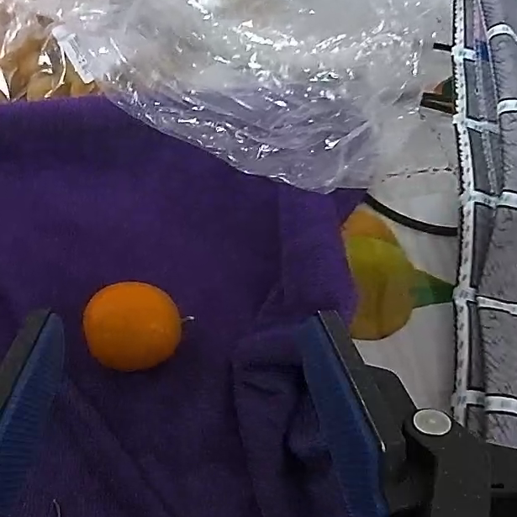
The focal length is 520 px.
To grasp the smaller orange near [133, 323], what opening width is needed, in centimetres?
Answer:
3.3 cm.
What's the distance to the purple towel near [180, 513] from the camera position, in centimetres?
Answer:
14.2 cm.
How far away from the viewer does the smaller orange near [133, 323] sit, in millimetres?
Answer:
166 mm.
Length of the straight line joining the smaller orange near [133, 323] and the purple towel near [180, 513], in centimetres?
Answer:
6.6 cm.
